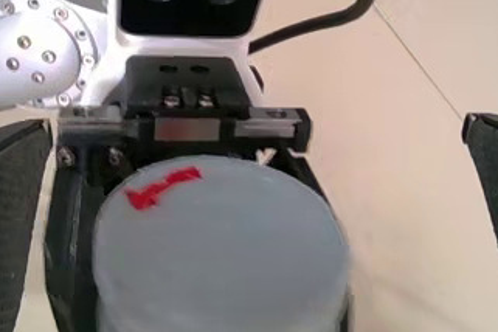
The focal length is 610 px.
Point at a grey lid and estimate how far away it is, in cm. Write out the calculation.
Location: (225, 273)
Edge pixels: (93, 260), (348, 260)
Span in pixels = 348 − 93 = 255 px
Physical span ≈ 4.4 cm
Depth = focal length × physical span / span in pixels = 610 × 4.4 / 255 = 10.5 cm
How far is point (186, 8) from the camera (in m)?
0.174
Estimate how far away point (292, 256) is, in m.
0.106
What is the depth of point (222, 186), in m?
0.119
